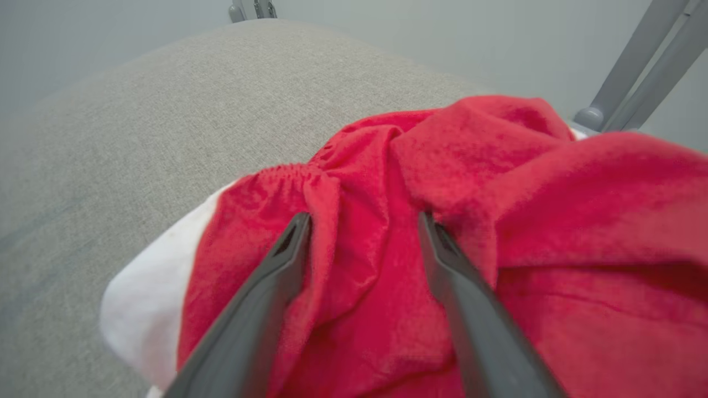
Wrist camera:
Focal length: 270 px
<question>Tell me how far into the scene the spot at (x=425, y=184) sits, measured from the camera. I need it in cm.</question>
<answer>~10.0 centimeters</answer>
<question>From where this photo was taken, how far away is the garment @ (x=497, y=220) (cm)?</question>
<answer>~7.9 centimeters</answer>
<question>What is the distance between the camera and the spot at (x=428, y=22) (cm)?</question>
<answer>~54.9 centimeters</answer>
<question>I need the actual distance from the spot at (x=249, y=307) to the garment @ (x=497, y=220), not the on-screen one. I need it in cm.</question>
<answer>~7.2 centimeters</answer>
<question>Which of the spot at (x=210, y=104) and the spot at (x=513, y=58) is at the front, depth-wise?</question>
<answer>The spot at (x=210, y=104)</answer>
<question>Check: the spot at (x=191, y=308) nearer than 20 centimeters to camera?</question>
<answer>Yes</answer>
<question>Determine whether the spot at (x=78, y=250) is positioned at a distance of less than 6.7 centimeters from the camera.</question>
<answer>No</answer>
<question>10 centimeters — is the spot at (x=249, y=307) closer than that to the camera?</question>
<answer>Yes</answer>
